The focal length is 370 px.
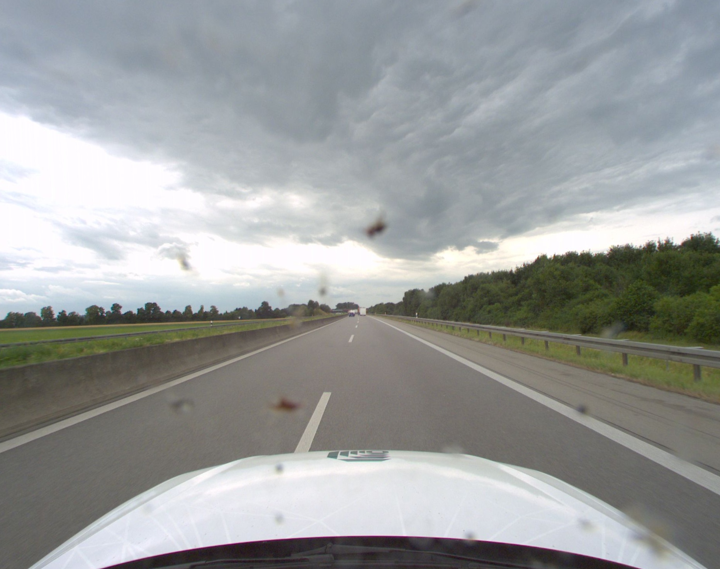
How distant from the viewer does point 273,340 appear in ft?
63.3

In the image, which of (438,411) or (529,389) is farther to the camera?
(529,389)

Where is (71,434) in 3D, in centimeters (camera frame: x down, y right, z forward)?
(193, -376, 468)

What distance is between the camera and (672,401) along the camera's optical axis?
6014 millimetres

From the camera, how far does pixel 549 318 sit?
5502 cm

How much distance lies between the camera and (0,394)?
190 inches

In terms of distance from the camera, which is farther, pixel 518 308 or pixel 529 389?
pixel 518 308

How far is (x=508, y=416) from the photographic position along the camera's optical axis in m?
5.22

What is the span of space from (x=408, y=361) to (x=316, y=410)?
232 inches

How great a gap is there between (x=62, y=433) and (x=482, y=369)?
8.43 m

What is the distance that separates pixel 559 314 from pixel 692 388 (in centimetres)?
5056

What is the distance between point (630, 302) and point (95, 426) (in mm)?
44154

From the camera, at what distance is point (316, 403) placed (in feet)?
20.2

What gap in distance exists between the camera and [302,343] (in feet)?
59.4

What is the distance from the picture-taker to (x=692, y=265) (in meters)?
52.2

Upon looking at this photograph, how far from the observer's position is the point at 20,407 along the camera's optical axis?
16.4 feet

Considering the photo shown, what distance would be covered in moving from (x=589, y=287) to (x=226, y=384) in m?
63.1

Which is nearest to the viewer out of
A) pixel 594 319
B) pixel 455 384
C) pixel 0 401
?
pixel 0 401

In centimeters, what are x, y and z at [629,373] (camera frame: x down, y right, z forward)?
(191, 579, 809)

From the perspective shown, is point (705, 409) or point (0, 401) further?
point (705, 409)

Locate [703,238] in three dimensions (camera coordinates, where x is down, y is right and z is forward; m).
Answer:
(-8.73, 66.95, 75.20)

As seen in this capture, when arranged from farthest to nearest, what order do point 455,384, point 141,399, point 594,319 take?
point 594,319, point 455,384, point 141,399

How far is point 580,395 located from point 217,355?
32.8 feet
